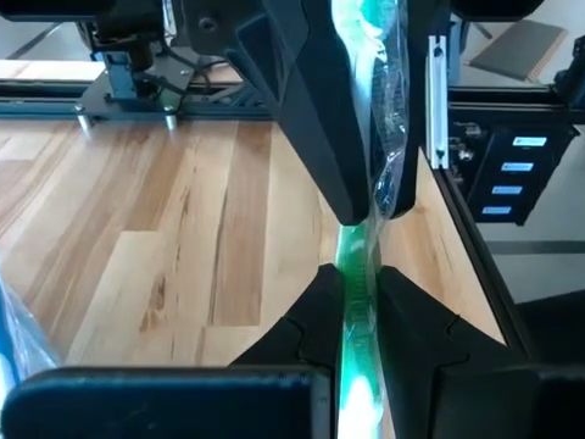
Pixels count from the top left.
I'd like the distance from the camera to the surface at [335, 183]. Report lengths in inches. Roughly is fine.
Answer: 4
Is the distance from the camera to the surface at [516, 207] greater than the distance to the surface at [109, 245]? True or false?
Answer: true
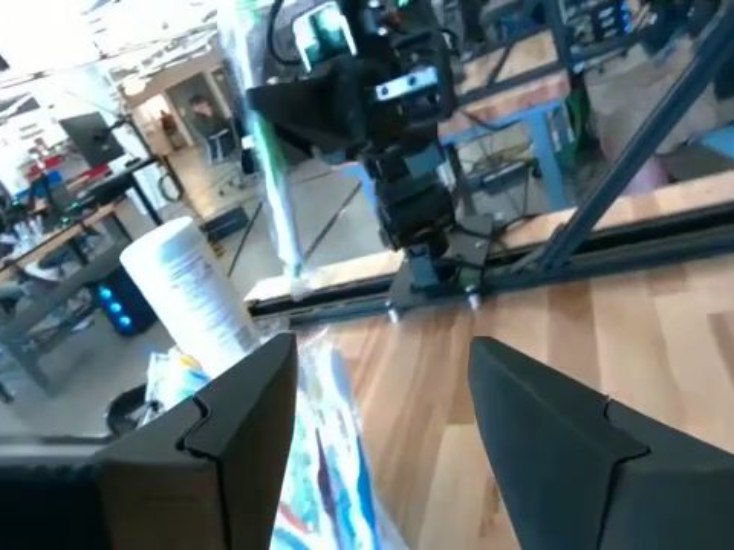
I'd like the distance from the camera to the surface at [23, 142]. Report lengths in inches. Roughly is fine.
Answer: 156
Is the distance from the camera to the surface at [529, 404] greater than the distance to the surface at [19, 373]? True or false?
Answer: false
